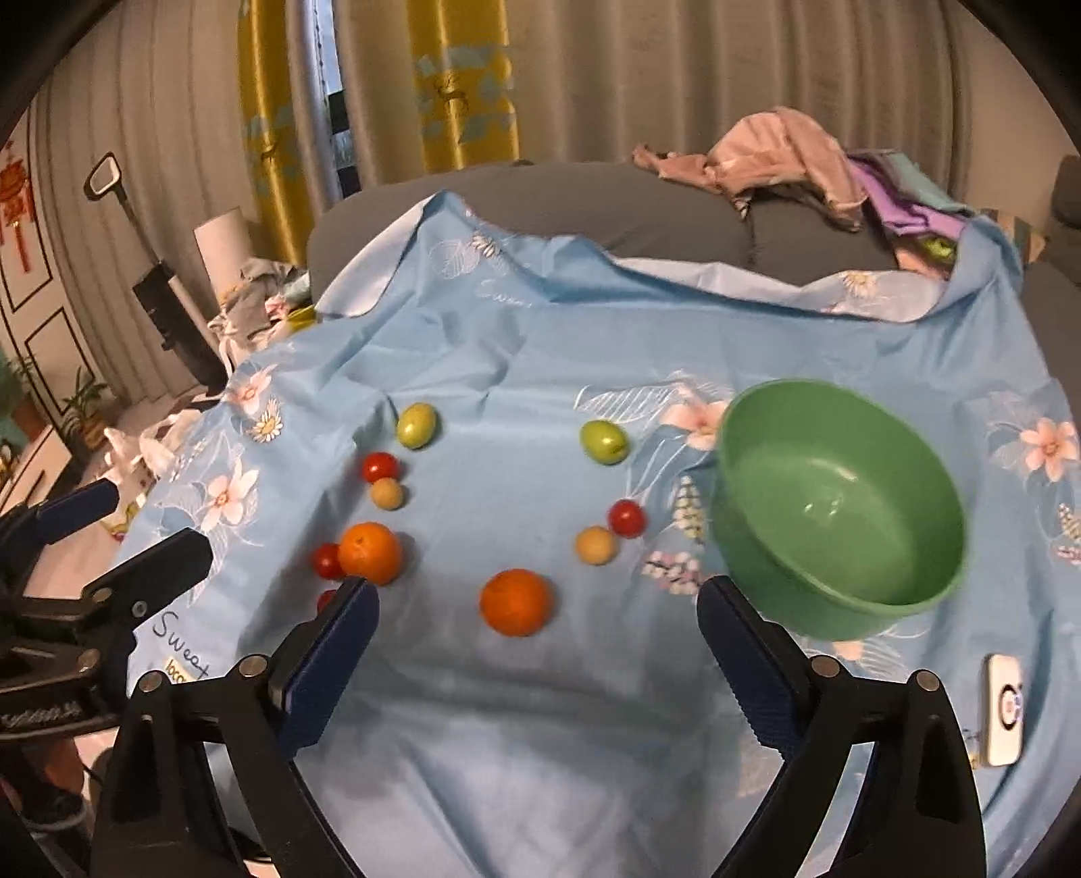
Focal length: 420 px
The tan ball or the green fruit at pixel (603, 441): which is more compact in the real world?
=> The tan ball
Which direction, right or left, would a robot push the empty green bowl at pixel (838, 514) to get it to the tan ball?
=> Left
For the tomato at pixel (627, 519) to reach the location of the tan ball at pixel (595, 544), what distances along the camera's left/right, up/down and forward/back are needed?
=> Left by 2.3 cm, down by 1.6 cm, back by 1.0 cm
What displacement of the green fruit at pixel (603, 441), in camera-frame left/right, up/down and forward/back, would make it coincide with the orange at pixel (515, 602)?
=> Left by 6.6 cm, down by 9.8 cm, back by 10.4 cm
